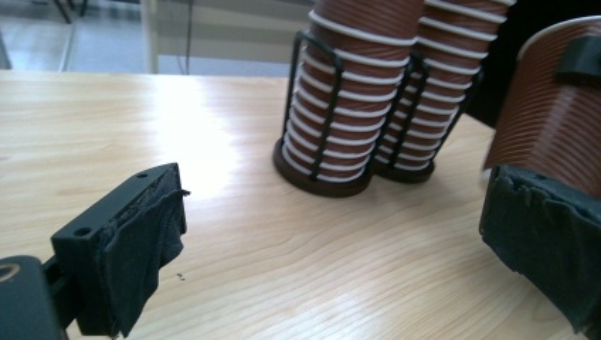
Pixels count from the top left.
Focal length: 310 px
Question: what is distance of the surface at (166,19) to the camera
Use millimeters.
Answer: 1372

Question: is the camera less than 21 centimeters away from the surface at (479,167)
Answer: nope

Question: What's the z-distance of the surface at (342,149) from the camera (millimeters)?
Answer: 270

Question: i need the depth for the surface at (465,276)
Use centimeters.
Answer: 24.3

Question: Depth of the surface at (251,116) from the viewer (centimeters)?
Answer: 39.5

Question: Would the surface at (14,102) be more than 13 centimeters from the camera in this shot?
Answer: yep

